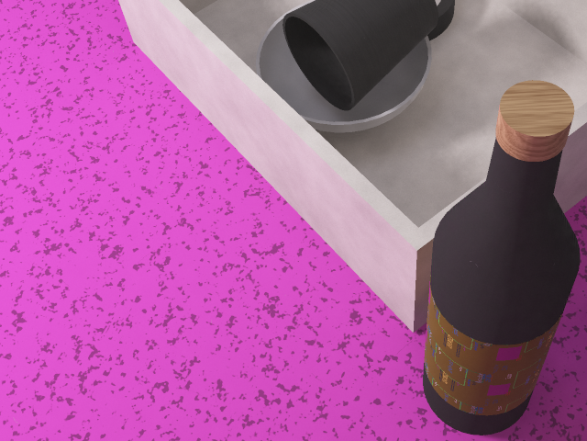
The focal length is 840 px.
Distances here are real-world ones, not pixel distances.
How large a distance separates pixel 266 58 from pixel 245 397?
29.4 centimetres

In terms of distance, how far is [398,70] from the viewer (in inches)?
29.06

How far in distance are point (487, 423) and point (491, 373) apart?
8.6cm

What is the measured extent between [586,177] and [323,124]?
208 mm

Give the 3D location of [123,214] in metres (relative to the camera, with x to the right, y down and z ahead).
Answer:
(-0.142, -0.005, 0.705)

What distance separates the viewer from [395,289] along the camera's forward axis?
0.60 metres

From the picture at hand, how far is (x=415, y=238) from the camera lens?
52.5 cm

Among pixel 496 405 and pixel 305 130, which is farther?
pixel 305 130

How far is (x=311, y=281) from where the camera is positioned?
653 millimetres

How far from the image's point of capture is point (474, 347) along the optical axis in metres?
0.46

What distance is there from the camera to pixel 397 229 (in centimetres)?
53.0

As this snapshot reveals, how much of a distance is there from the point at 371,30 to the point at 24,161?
32.7 centimetres

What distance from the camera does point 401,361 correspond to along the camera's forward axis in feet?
2.00

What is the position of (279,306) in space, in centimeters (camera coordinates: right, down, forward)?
(-1.1, 6.6, 64.4)

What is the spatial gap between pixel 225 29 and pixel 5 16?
229 millimetres

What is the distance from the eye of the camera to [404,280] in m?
0.57

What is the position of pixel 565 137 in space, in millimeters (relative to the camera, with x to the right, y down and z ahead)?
(112, -34, 344)

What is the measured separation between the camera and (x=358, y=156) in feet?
2.33

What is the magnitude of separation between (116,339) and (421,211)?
0.26 m
